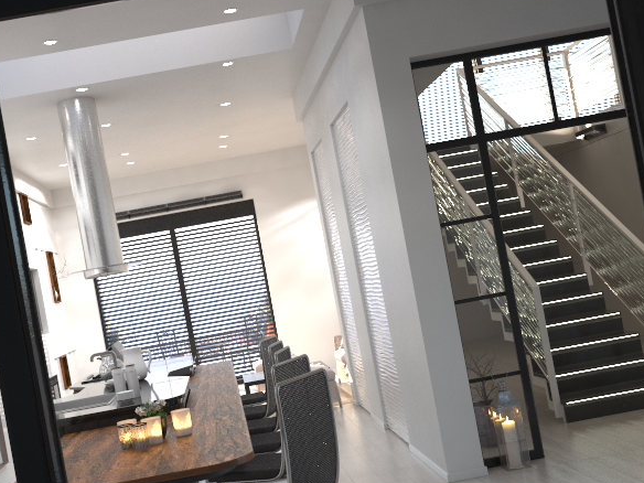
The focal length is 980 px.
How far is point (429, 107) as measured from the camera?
6.55 metres

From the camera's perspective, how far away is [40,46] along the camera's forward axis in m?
6.70

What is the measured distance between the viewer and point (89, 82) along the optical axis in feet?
26.6

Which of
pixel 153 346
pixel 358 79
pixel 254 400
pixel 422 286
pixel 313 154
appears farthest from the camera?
pixel 153 346

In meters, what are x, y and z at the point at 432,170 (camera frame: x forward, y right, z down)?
(6.53, 0.72, -0.46)

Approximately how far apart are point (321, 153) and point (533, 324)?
9.72 feet

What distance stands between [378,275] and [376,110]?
1.64 meters

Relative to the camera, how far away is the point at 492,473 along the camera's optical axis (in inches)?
248

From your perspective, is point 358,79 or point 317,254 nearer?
point 358,79

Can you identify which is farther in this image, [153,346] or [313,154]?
[153,346]

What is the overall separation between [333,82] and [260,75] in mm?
1325

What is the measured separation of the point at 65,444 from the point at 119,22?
9.60 feet

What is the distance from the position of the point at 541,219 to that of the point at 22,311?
509 inches

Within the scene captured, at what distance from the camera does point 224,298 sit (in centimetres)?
1484

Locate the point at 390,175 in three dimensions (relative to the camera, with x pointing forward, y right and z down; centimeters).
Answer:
(637, 44, -42)

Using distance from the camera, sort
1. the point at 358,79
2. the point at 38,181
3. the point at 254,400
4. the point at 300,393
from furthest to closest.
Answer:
the point at 38,181, the point at 254,400, the point at 358,79, the point at 300,393

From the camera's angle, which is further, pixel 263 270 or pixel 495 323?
pixel 263 270

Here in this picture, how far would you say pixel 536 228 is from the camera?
10.0 meters

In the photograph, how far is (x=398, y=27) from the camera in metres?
6.35

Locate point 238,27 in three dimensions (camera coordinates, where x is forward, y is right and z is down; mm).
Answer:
(8246, -703, -1800)

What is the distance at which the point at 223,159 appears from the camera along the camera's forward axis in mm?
14508

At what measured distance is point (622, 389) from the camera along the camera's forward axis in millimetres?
7606

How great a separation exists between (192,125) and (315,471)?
7177 mm
